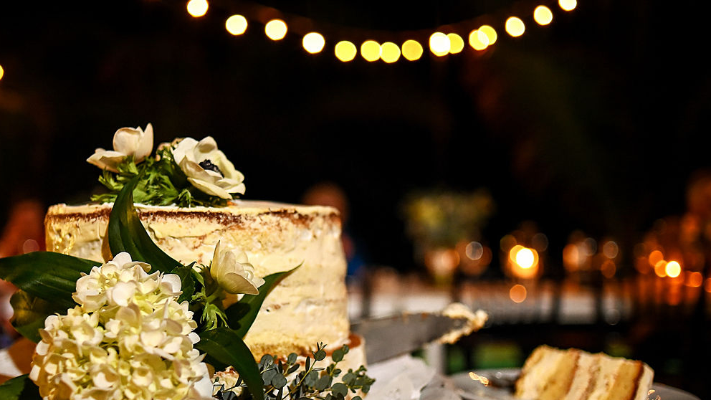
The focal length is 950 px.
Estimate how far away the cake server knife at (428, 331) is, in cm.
84.6
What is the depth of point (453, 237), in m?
2.697
